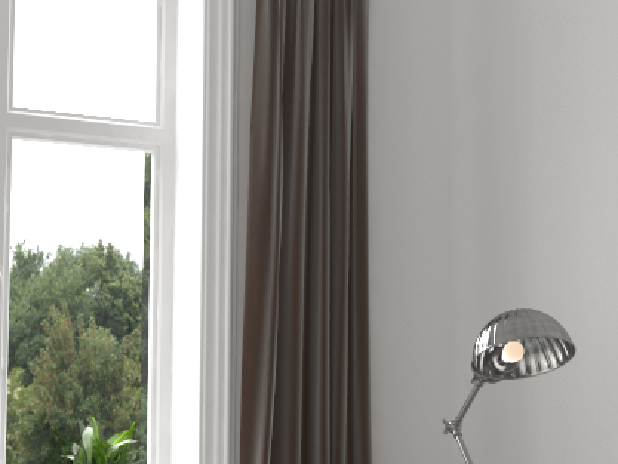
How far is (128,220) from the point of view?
4195mm

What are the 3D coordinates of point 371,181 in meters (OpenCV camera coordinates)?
(0.19, -0.15, 4.15)

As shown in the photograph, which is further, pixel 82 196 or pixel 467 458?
pixel 82 196

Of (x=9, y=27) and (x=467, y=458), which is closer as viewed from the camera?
(x=467, y=458)

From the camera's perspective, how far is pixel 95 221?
13.6 ft

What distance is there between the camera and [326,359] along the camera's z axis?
3.85 meters

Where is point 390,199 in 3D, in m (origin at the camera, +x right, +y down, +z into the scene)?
(0.26, -0.10, 4.17)

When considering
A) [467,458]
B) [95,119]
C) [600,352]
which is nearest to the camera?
[467,458]

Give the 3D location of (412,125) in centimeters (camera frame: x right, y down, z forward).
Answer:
(33, -34, 424)

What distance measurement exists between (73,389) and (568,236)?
5.15 ft

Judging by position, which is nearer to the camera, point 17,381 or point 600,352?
point 600,352

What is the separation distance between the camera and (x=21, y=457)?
12.9 feet

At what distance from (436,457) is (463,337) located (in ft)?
1.27

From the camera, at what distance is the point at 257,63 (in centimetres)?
396

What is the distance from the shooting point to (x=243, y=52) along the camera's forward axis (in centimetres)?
405

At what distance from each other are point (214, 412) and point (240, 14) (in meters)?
1.21

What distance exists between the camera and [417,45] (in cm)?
429

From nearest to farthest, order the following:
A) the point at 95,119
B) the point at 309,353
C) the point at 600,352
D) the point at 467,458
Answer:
the point at 467,458 < the point at 600,352 < the point at 309,353 < the point at 95,119

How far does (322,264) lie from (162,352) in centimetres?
62

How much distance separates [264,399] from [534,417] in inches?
30.4

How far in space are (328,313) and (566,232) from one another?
734 mm

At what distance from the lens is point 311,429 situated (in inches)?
152

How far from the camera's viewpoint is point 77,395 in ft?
13.3
